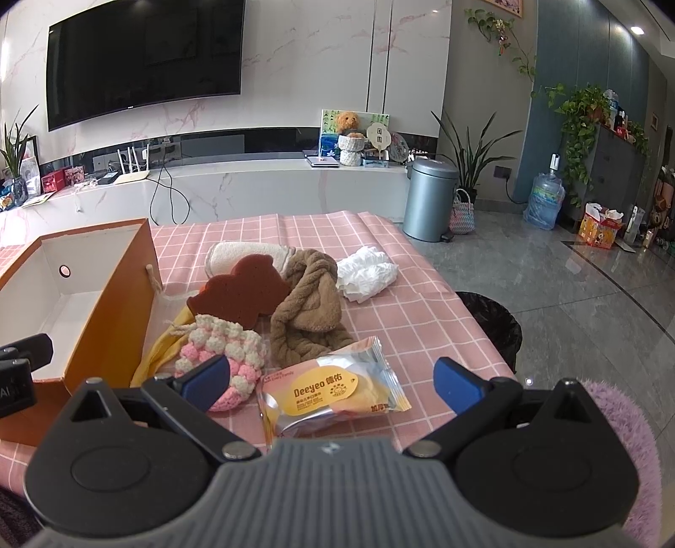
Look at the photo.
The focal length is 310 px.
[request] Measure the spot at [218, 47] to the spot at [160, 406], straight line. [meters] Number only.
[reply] 1.74
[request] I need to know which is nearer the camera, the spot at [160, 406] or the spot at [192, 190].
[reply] spot at [160, 406]
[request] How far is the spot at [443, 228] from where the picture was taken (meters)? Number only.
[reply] 1.60
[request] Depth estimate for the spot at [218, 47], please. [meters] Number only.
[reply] 1.18
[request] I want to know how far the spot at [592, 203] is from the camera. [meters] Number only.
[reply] 1.90
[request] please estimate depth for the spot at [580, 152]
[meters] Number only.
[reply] 1.77
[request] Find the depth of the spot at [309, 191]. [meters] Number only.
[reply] 1.58
